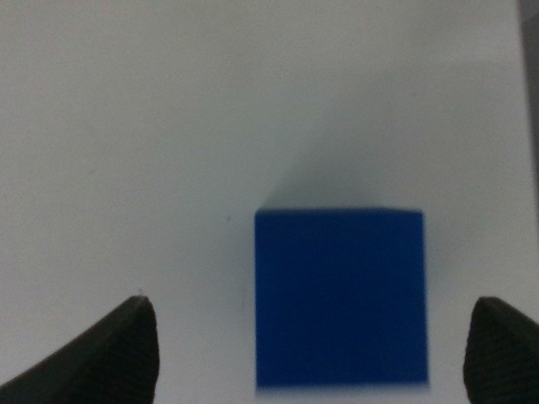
<question>The small matte deep-blue cube is the target. How far do I shift sideways and vertically to align? In inches, please.</question>
<answer>Go 0.4 in right and 0.3 in up.</answer>
<question>how far is the small matte deep-blue cube in front of gripper along the direction its pointing
In inches, please.</question>
<answer>1.1 in from the fingertips.</answer>
